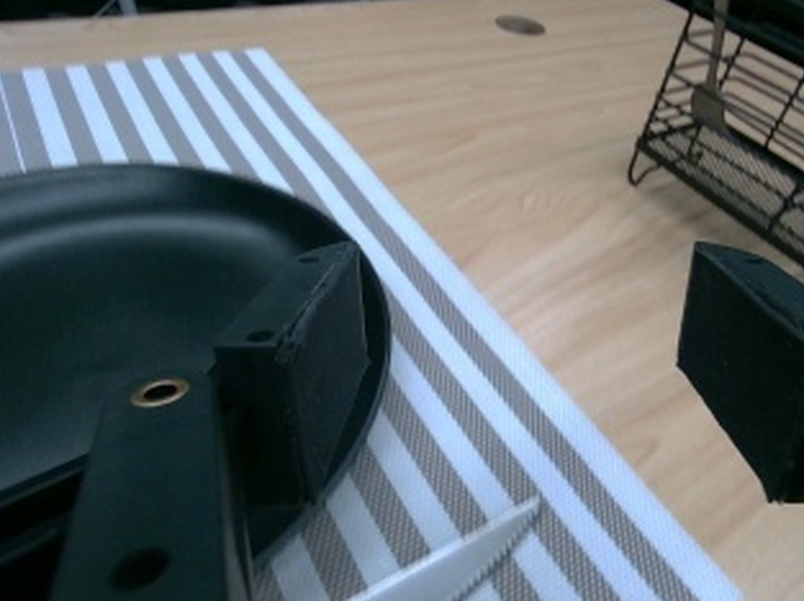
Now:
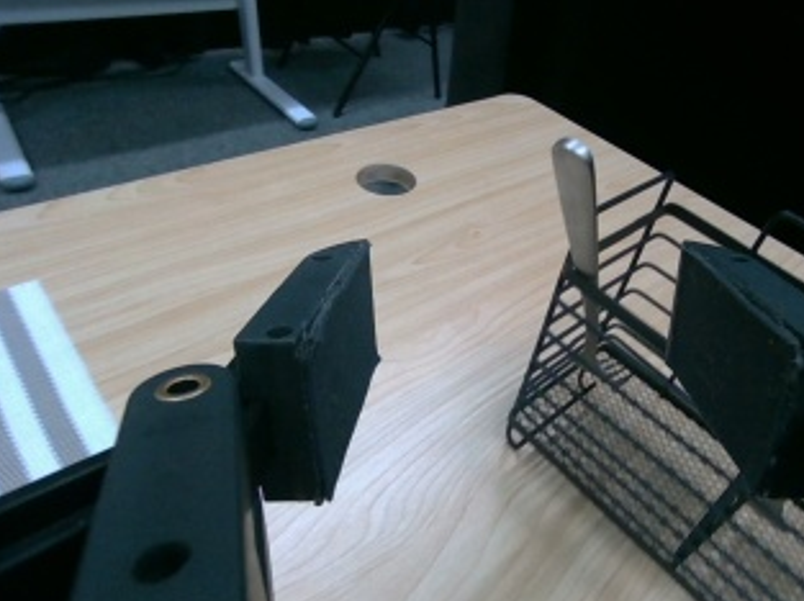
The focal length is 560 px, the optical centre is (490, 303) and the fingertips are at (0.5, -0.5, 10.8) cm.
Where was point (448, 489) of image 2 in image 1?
[580, 198]
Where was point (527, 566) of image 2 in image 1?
[645, 245]
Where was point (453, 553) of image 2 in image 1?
[587, 228]
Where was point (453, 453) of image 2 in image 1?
[585, 180]
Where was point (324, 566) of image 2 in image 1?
[492, 218]
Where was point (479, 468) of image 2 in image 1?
[605, 191]
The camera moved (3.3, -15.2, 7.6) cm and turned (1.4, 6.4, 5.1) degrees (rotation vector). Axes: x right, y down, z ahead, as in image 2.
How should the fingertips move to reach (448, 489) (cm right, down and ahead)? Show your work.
Same point in image 1: (580, 198)
Lens distortion: small
Without the rotation = (580, 198) rotated by (-1.4, -6.4, -5.1) degrees = (508, 208)
Disparity in y = 208 − 489 = -281 px
Pixels from centre = 208 − 303 = -95 px
Depth = (focal length × move down − pixels from centre × move ahead) / disparity = (560 × (-15.2) − (-95) × 7.6) / (-281) = (-8512 − (-722)) / (-281) = -7790 / (-281) = 27.7 cm
Right of the camera = (x − centre x) × depth / focal length = (448 − 490) × 27.7 / 560 = -2.1 cm
Down from the camera = (y − centre y) × depth / focal length = (489 − 303) × 27.7 / 560 = 9.2 cm
Offset = (right, down, depth) − fingertips = (-2.1, 9.2, 27.7) − (0.5, -0.5, 10.8) = (-2.6, 9.7, 16.9) cm
Is that point where the fingertips would close? no
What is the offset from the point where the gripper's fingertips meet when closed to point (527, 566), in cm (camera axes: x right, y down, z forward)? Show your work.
Same point in image 1: (645, 245)
Lens distortion: small
Without the rotation = (645, 245) rotated by (-1.4, -6.4, -5.1) degrees = (574, 250)
Disparity in y = 250 − 566 = -316 px
Pixels from centre = 250 − 303 = -53 px
Depth = (focal length × move down − pixels from centre × move ahead) / disparity = (560 × (-15.2) − (-53) × 7.6) / (-316) = (-8512 − (-402.8)) / (-316) = -8109.2 / (-316) = 25.7 cm
Right of the camera = (x − centre x) × depth / focal length = (527 − 490) × 25.7 / 560 = 1.7 cm
Down from the camera = (y − centre y) × depth / focal length = (566 − 303) × 25.7 / 560 = 12.1 cm
Offset = (right, down, depth) − fingertips = (1.7, 12.1, 25.7) − (0.5, -0.5, 10.8) = (1.2, 12.6, 14.9) cm
Is that point where the fingertips would close? no
